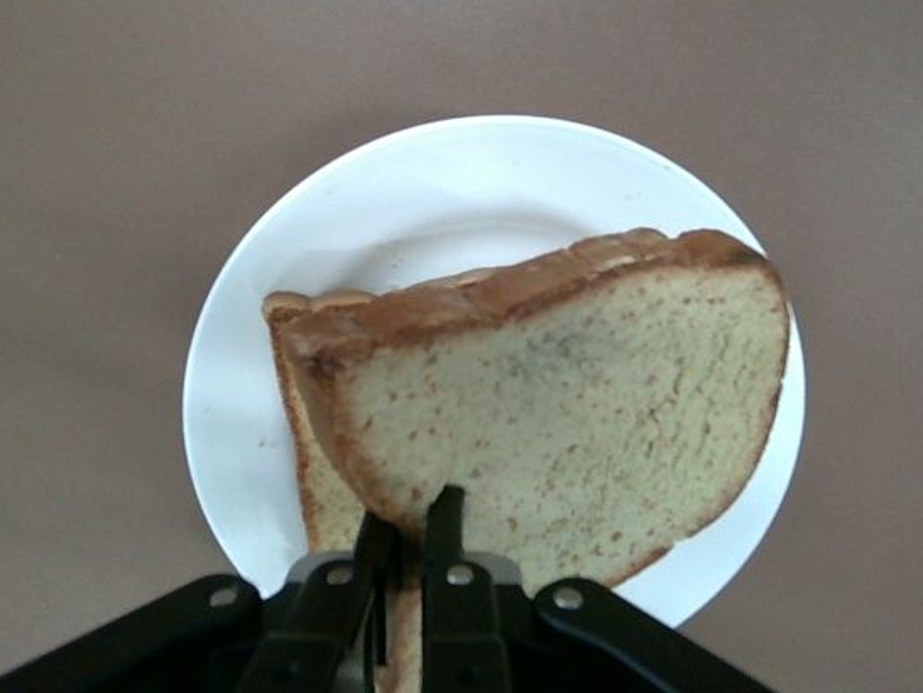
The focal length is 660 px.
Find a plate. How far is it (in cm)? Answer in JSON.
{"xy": [442, 198], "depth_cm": 22.4}
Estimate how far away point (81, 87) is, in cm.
23.3
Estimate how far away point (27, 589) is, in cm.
28.3
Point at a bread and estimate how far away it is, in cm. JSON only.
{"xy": [590, 384], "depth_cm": 15.3}
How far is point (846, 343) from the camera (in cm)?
26.9
